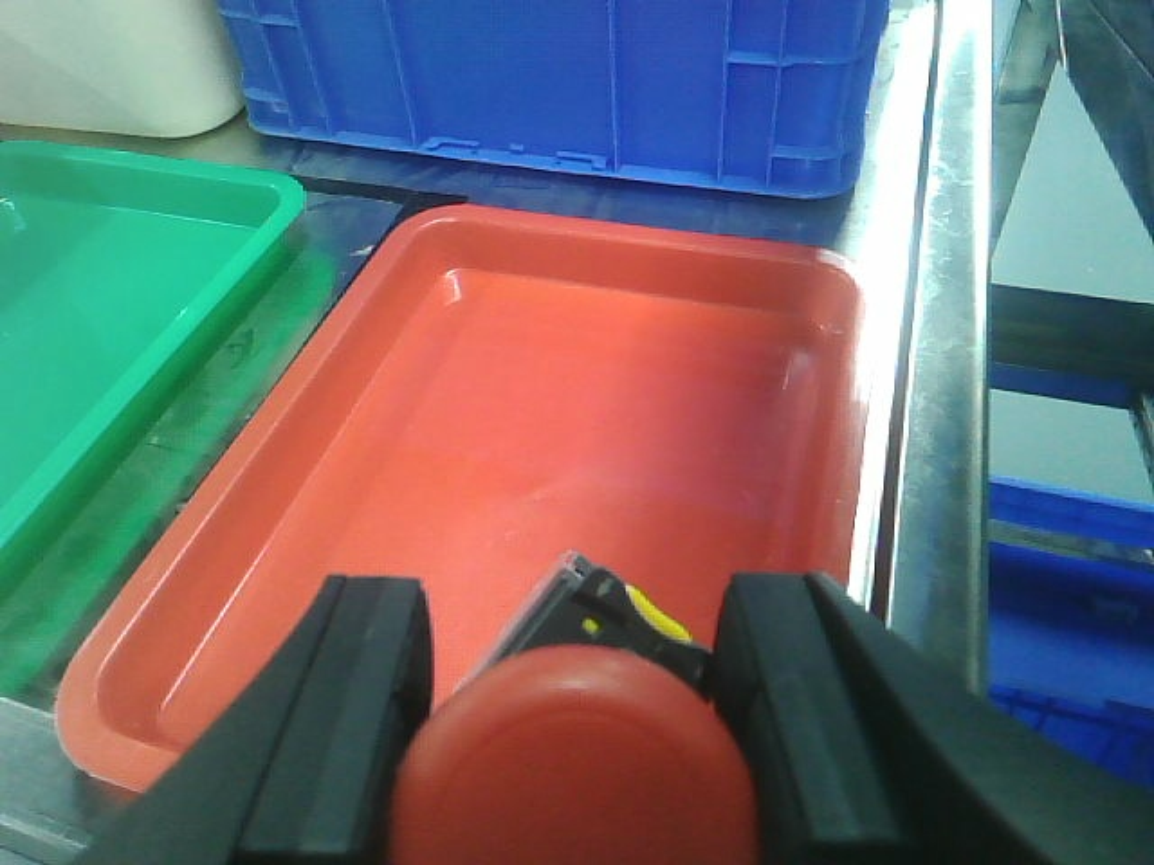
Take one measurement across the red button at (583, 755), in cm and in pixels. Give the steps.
True span ≈ 3.3 cm
Opposite edges: (408, 755), (741, 755)
Span in pixels = 741 - 408 = 333 px
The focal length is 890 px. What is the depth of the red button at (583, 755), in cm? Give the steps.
Depth = focal length × true span / span in pixels = 890 × 3.3 / 333 = 8.8 cm
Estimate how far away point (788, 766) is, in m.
0.082
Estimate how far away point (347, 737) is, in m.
0.085
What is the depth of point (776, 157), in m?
0.512
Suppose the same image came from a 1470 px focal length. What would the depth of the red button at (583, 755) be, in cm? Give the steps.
Depth = focal length × true span / span in pixels = 1470 × 3.3 / 333 = 14.6 cm
